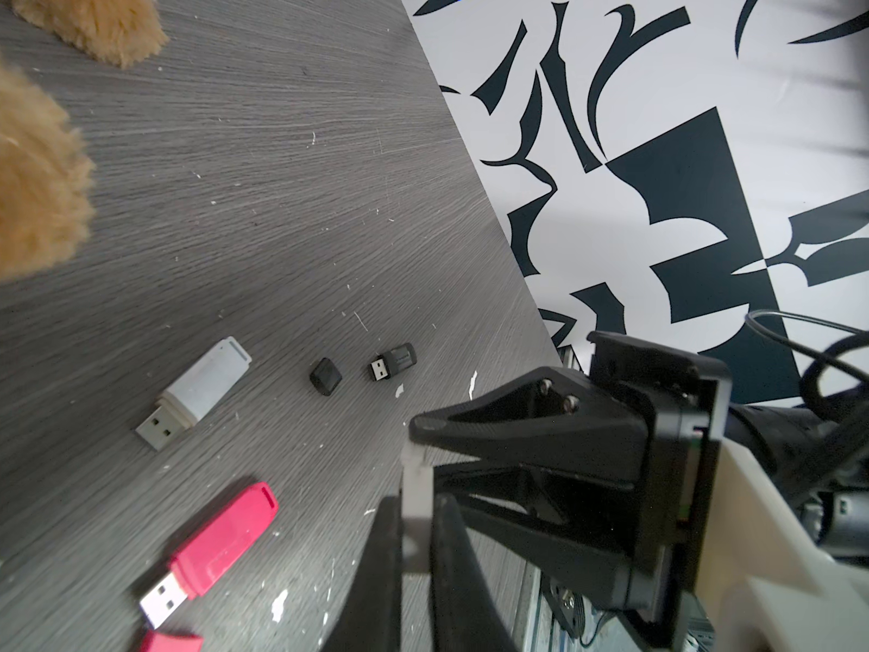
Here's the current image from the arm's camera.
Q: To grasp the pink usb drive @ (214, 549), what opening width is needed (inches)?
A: About 0.8 in
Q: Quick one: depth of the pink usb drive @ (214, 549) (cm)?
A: About 14.4 cm
